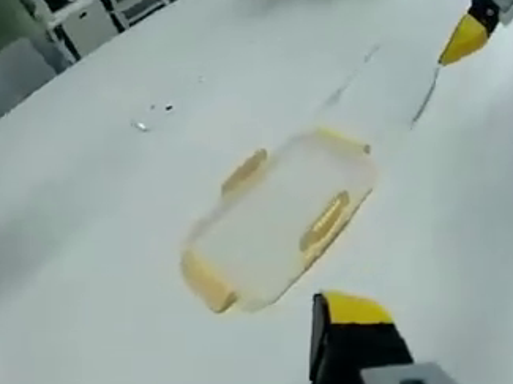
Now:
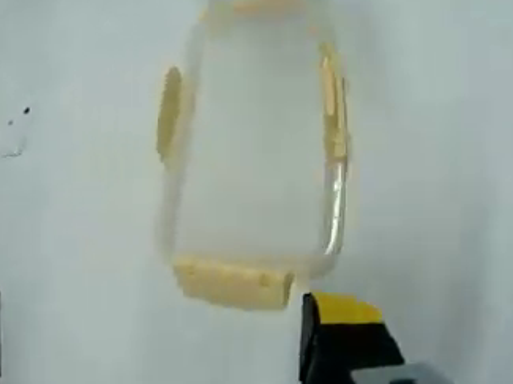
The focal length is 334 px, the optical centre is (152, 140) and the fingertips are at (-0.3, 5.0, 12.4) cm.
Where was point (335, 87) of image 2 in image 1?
[333, 220]
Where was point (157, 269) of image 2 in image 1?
[174, 255]
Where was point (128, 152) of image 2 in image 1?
[209, 177]
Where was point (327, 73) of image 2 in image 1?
[332, 210]
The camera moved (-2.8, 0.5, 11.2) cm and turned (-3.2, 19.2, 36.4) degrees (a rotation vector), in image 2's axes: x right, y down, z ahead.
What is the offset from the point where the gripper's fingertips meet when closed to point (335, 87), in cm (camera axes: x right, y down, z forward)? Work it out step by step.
Match in image 1: (333, 220)
Lens distortion: too large to triangulate
Depth by eye ≈ 16.3 cm
Right of the camera ≈ 10.1 cm
Down from the camera ≈ -2.9 cm
From the fingertips = (right, down, depth) - fingertips = (10.1, -2.9, 16.3) - (-0.3, 5.0, 12.4) = (10.4, -7.9, 3.9) cm
Would closing now pinch that exact spot? no
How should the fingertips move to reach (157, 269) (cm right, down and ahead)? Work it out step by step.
Match in image 1: (174, 255)
Lens distortion: too large to triangulate
Depth by eye ≈ 19.6 cm
Right of the camera ≈ 0.3 cm
Down from the camera ≈ 8.0 cm
From the fingertips = (right, down, depth) - fingertips = (0.3, 8.0, 19.6) - (-0.3, 5.0, 12.4) = (0.6, 3.0, 7.2) cm
Would closing now pinch that exact spot? no
